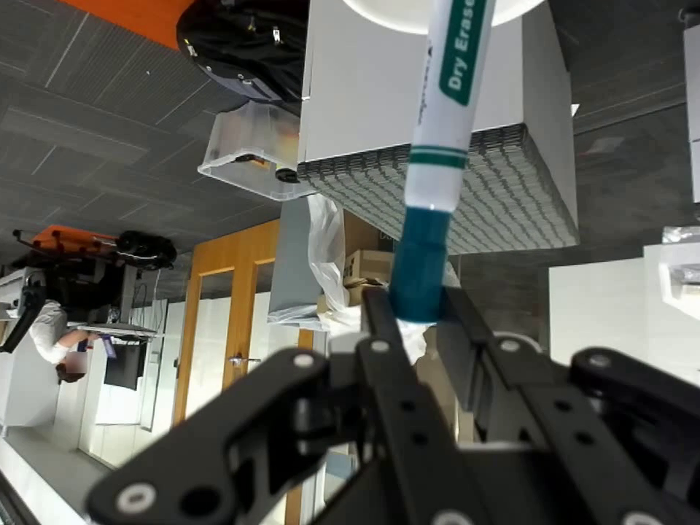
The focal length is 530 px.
the marker @ column 438, row 167 depth value ... 0.16 m.
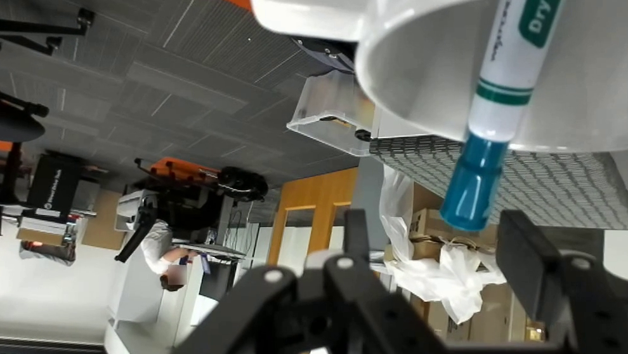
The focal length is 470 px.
the jutting cap @ column 472, row 181 depth value ... 0.15 m.
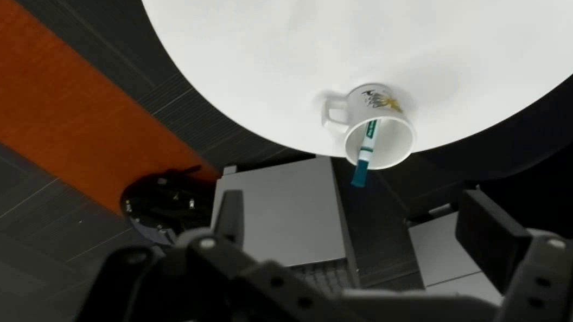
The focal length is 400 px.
the cup @ column 364, row 103 depth value ... 0.52 m.
